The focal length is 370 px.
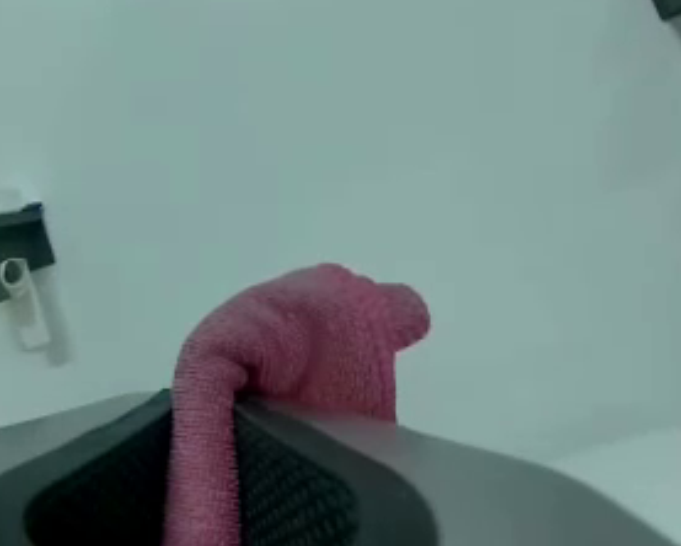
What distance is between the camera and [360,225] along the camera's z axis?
0.46 meters

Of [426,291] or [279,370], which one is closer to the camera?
[279,370]

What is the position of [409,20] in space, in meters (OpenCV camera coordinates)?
(0.100, -0.287, 0.396)

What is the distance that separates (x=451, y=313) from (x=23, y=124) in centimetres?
72.6

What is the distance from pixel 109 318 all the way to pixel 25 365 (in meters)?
0.27

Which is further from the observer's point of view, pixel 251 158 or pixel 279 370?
pixel 251 158

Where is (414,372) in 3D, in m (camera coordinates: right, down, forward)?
(0.096, 0.126, 0.502)

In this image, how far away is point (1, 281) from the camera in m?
0.41

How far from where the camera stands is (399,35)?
0.40 meters

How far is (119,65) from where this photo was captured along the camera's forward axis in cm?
41.5

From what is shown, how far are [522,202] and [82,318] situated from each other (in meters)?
0.66

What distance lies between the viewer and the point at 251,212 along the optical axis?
46.2 centimetres

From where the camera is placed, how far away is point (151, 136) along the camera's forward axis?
44.1 cm

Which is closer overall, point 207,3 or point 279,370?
point 279,370

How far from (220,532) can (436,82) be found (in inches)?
17.93

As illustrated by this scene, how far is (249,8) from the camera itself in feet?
1.30

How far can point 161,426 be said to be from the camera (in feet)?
0.29
